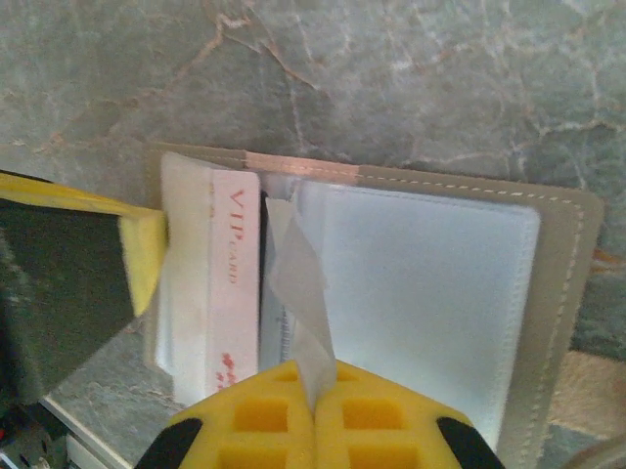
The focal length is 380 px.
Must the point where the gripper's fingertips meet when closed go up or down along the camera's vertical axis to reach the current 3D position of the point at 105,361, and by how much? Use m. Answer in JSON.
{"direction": "down", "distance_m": 0.040}

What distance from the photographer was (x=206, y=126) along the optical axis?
0.469 feet

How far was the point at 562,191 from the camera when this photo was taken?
0.296ft

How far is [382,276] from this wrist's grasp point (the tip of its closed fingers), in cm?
3.6

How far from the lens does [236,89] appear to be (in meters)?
0.13

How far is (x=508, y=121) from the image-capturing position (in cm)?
9.3

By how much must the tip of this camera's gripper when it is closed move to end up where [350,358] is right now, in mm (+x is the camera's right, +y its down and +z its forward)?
(11, 6, 30)

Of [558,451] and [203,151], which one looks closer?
[558,451]

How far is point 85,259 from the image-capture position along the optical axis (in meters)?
0.11

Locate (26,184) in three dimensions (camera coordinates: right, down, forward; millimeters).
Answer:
(-105, -17, 137)

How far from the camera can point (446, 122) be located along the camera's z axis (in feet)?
0.33

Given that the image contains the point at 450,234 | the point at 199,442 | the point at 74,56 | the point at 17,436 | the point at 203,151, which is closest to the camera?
the point at 199,442

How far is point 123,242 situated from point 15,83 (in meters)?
0.16

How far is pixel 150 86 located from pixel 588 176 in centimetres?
15.4

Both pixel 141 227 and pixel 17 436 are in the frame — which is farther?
pixel 17 436

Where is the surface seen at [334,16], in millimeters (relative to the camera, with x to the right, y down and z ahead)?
(5, -62, 110)

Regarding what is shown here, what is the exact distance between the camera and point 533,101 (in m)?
0.09

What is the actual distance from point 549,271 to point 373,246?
0.05 meters

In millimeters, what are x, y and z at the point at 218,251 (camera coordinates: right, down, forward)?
(-33, 7, 128)

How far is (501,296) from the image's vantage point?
10.0 cm

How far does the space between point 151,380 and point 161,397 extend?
1.0cm

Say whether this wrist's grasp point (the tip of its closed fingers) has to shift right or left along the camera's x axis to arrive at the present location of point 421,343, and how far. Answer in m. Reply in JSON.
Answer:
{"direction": "right", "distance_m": 0.030}

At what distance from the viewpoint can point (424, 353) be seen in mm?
112

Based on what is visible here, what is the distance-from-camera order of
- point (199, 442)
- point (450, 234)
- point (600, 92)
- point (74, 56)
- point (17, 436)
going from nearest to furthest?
1. point (199, 442)
2. point (600, 92)
3. point (450, 234)
4. point (74, 56)
5. point (17, 436)

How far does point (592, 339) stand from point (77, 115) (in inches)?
8.70

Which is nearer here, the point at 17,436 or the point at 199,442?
the point at 199,442

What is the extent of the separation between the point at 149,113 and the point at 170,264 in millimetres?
64
